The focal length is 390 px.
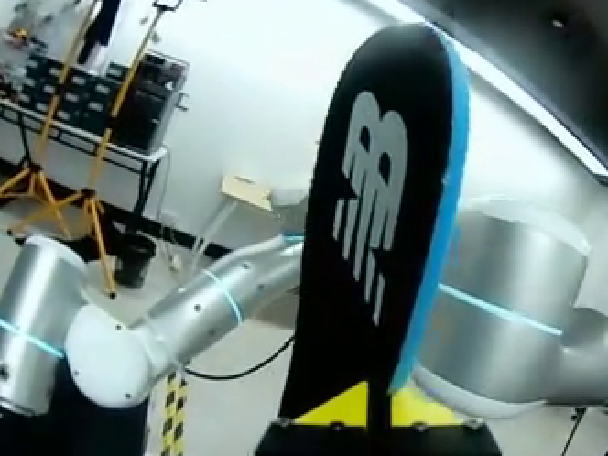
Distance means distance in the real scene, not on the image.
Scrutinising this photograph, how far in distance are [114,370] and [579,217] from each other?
5059mm

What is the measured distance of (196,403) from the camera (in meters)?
1.67

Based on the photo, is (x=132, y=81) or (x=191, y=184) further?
(x=191, y=184)

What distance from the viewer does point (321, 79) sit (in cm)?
301.7

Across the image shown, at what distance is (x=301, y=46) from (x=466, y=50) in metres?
1.36

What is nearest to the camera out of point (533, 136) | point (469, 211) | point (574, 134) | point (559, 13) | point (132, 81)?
point (469, 211)

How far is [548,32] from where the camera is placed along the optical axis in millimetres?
2775

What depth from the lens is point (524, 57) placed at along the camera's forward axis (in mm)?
2849

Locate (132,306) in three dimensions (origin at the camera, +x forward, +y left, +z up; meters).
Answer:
(2.148, 1.055, -0.453)

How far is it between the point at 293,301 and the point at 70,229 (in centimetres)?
192.5

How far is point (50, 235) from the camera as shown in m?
2.36

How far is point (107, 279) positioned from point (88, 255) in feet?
1.08

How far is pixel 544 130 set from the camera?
3.45m

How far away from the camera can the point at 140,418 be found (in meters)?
0.57

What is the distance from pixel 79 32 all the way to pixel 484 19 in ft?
10.30

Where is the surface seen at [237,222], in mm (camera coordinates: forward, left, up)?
(3243, 568, 50)

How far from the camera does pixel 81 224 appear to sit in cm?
267.6

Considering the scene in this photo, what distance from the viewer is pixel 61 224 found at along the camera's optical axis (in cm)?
238.2

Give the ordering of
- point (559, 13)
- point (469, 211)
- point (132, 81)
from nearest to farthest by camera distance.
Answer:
point (469, 211), point (132, 81), point (559, 13)

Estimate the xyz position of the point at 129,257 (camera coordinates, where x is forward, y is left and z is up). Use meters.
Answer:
(2.278, 1.124, -0.169)

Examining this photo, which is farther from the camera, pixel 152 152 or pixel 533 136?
pixel 533 136

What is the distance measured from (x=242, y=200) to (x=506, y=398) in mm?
2431
